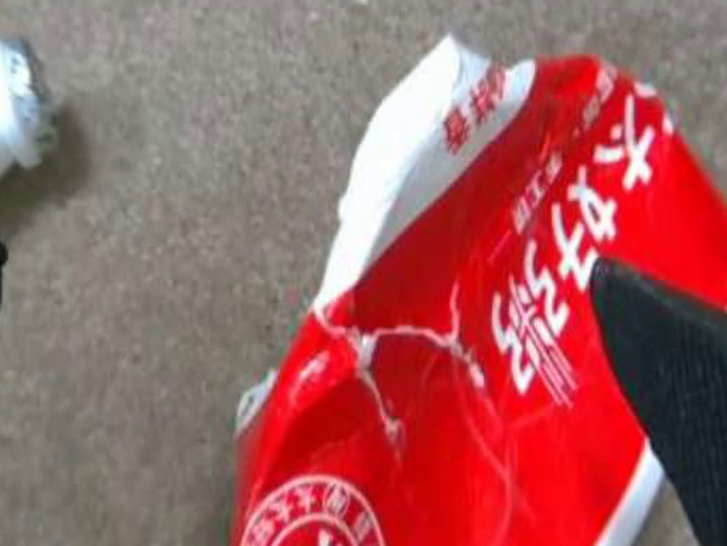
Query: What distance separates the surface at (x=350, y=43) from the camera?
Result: 10.0 in.
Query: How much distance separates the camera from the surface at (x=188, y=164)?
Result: 9.5 in.
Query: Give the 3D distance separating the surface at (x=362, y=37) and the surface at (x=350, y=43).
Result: 0.2 in.
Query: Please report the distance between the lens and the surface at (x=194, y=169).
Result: 9.5 in.
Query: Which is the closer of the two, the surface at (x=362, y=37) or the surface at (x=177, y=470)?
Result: The surface at (x=177, y=470).
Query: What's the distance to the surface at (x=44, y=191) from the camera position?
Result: 9.3 in.
